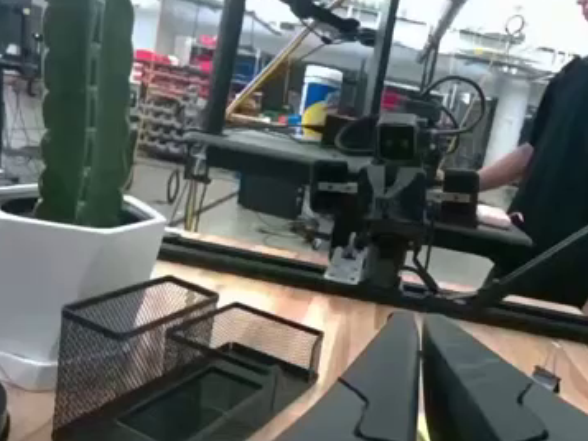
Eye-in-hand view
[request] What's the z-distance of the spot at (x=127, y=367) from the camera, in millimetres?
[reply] 399
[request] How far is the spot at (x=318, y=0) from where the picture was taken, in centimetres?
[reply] 131.1
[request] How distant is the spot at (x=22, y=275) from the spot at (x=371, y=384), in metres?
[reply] 0.414
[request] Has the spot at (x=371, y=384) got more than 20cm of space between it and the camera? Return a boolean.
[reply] False
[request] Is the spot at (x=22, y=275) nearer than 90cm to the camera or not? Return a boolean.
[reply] True
